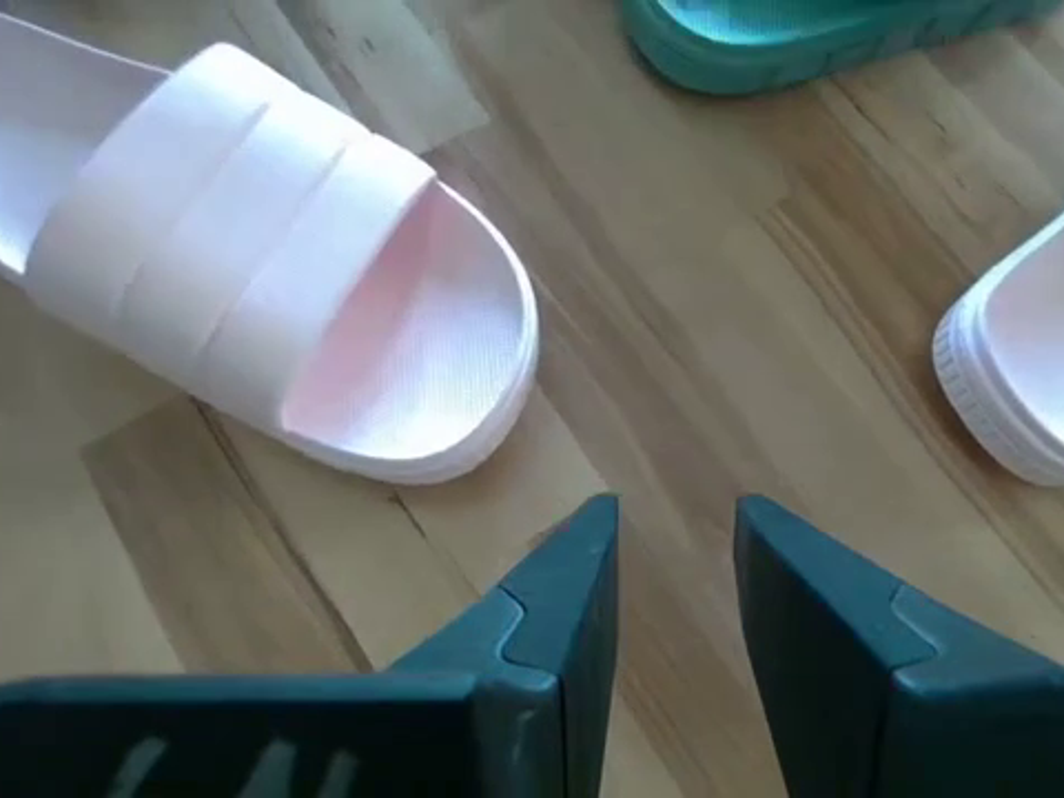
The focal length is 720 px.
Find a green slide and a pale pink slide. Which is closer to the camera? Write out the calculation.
Green slide: pixel (725, 45), depth ~ 26.7 cm
Pale pink slide: pixel (222, 229), depth ~ 18.2 cm
Depths: 18.2 < 26.7
Answer: pale pink slide
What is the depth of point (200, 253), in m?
0.181
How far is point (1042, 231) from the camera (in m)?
0.259
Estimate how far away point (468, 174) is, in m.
0.271
